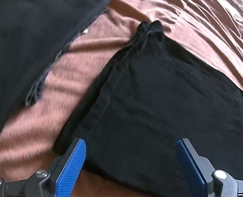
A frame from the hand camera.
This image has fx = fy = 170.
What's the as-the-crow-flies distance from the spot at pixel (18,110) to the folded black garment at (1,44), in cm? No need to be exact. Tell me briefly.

Just about 8 cm.

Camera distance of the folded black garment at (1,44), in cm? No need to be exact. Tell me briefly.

Looks like 14 cm.

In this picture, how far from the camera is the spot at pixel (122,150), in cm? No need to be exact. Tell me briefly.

16 cm.

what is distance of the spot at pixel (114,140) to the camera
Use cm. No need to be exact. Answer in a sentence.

I'd say 16 cm.

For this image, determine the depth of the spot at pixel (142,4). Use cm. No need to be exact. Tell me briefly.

33 cm.

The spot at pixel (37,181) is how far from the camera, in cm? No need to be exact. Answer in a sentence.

I'd estimate 7 cm.

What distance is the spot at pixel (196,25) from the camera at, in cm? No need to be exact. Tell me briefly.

About 38 cm from the camera.

